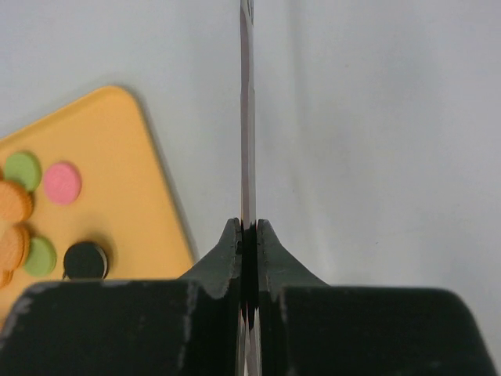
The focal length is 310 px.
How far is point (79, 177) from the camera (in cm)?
31.8
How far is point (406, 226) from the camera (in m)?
0.249
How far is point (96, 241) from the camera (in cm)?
31.9
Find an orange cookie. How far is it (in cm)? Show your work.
Pixel: (16, 204)
Endpoints: (16, 182), (16, 222)
Size in the image = 222 − 182 = 40 px
True size ≈ 4.2 cm
Depth = focal length × true size ÷ size in the image = 310 × 4.2 ÷ 40 = 32.5 cm
